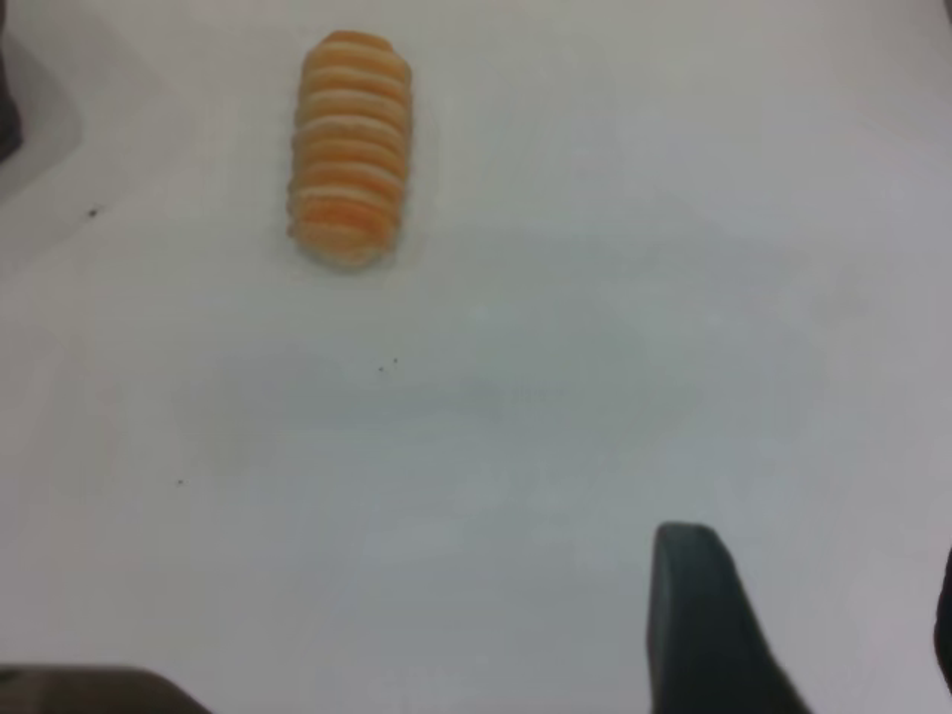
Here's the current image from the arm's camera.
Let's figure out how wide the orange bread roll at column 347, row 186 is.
6.2 cm
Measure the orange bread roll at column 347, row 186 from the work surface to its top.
4.1 cm
